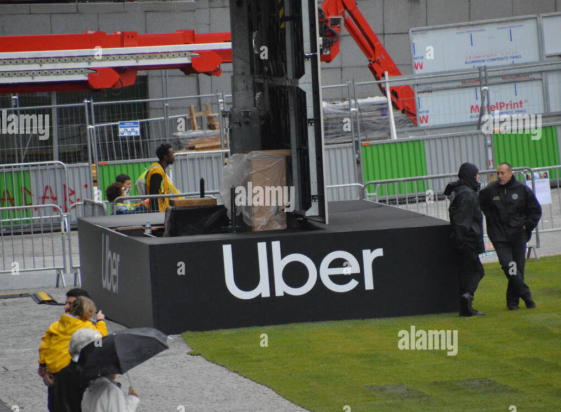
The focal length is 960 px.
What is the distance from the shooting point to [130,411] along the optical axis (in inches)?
234

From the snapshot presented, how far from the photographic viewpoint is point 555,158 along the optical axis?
23.4 m

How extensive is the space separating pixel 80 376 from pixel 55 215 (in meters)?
13.4

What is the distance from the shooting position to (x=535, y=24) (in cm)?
2624

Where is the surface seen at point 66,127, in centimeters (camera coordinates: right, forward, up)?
(-517, 2327, 190)

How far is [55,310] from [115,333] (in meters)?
8.29

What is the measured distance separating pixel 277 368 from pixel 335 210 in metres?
4.88

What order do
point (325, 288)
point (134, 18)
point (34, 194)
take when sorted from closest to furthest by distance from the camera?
1. point (325, 288)
2. point (34, 194)
3. point (134, 18)

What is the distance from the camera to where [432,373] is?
9.39 metres

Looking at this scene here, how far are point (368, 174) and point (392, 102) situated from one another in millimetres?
3068

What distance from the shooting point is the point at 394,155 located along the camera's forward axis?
2290cm

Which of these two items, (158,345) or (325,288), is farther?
(325,288)

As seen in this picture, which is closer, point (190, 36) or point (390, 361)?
point (390, 361)

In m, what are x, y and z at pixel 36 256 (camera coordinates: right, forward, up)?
(-4.52, 17.74, -0.94)

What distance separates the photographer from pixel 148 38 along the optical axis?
22.8m

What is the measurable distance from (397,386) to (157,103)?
719 inches

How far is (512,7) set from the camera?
30.6 meters

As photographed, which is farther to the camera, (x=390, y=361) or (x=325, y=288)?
(x=325, y=288)

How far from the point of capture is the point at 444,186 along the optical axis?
72.1ft

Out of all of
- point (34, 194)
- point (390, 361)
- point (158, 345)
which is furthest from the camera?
point (34, 194)

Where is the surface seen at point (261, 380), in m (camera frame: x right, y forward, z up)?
(-0.19, 9.42, -1.71)

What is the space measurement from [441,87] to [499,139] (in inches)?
85.9

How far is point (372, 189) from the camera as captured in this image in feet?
73.3
